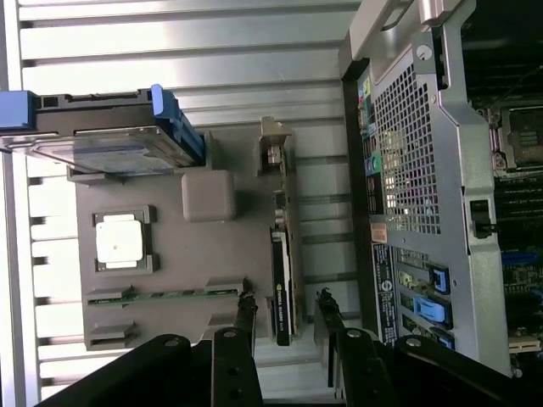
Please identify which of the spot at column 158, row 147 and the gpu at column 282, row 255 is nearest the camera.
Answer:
the spot at column 158, row 147
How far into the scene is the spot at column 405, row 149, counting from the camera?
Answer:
23.3 centimeters
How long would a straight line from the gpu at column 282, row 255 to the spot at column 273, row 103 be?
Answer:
16.6 centimeters
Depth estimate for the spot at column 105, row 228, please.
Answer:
30.9 centimeters
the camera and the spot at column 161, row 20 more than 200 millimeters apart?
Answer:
yes
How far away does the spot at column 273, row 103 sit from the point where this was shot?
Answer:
34.0 centimeters
